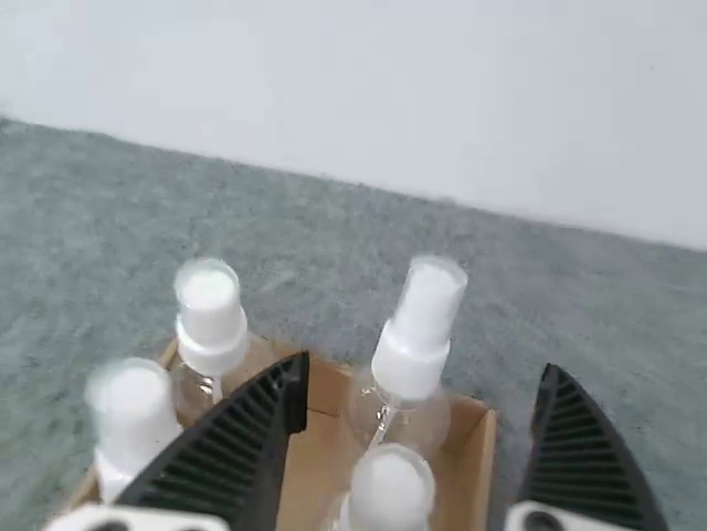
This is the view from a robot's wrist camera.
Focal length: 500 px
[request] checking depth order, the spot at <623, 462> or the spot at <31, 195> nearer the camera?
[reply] spot at <623, 462>
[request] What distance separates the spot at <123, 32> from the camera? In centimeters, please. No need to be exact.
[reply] 46
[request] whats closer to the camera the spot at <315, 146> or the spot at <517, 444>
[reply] spot at <517, 444>
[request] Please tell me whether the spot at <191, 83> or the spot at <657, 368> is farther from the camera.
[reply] spot at <191, 83>
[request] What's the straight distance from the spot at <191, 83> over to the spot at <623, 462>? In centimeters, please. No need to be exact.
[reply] 50
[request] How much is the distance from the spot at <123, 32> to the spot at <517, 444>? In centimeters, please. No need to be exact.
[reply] 48
